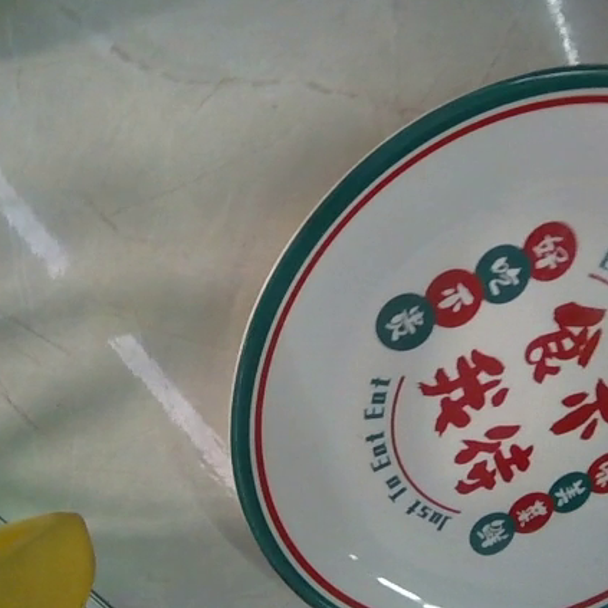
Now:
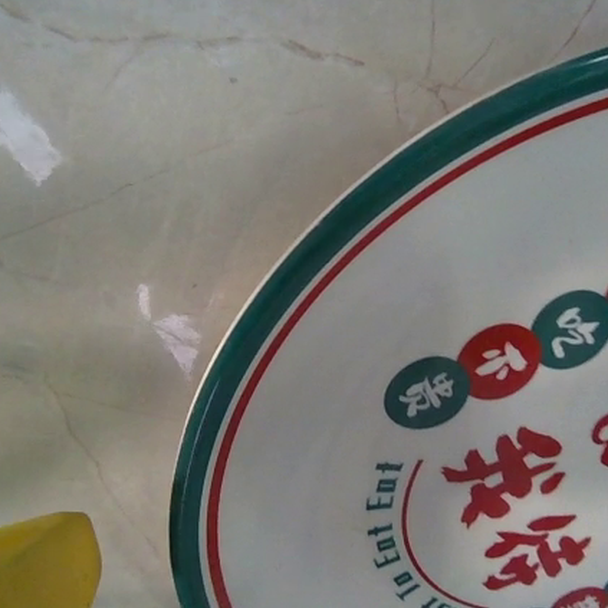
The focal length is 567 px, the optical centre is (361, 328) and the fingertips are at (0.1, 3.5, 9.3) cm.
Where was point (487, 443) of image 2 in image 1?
[450, 363]
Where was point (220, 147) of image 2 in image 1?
[264, 149]
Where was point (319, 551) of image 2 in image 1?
[331, 453]
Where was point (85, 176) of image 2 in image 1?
[176, 169]
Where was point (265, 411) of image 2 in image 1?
[292, 337]
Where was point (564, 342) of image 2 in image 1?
[498, 283]
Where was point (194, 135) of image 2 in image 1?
[248, 142]
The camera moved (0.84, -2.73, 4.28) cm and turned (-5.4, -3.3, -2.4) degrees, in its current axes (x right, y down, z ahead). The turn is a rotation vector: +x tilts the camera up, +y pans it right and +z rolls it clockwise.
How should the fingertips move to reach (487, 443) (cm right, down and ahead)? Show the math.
Match in image 1: (450, 363)
Lens distortion: small
Without the rotation = (450, 363) rotated by (5.4, 3.3, 2.4) degrees = (483, 314)
Disparity in y = 314 - 443 = -129 px
Pixels from centre = 314 - 328 = -14 px
Depth = (focal length · move down - pixels from centre · move ahead) / disparity = (567 · (-2.73) - (-14) · 4.28) / (-129) = (-1547.91 - (-59.92)) / (-129) = -1487.99 / (-129) = 11.5 cm
Right of the camera = (x - centre x) · depth / focal length = (487 - 361) · 11.5 / 567 = 2.6 cm
Down from the camera = (y - centre y) · depth / focal length = (443 - 328) · 11.5 / 567 = 2.3 cm
From the fingertips = (right, down, depth) - fingertips = (2.6, 2.3, 11.5) - (0.1, 3.5, 9.3) = (2.5, -1.2, 2.2) cm
Would closing now pinch that exact spot? no
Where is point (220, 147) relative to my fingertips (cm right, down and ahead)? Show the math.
Match in image 1: (264, 149)
Lens distortion: small
Without the rotation = (264, 149) rotated by (5.4, 3.3, 2.4) degrees = (303, 87)
Disparity in x = 303 - 220 = 83 px
Pixels from centre = 303 - 361 = -58 px
Depth = (focal length · move right - pixels from centre · move ahead) / disparity = (567 · 0.84 - (-58) · 4.28) / 83 = (476.28 - (-248.24)) / 83 = 724.52 / 83 = 8.7 cm
Right of the camera = (x - centre x) · depth / focal length = (220 - 361) · 8.7 / 567 = -2.2 cm
Down from the camera = (y - centre y) · depth / focal length = (147 - 328) · 8.7 / 567 = -2.8 cm
From the fingertips = (right, down, depth) - fingertips = (-2.2, -2.8, 8.7) - (0.1, 3.5, 9.3) = (-2.3, -6.3, -0.6) cm
Would closing now pinch that exact spot? no
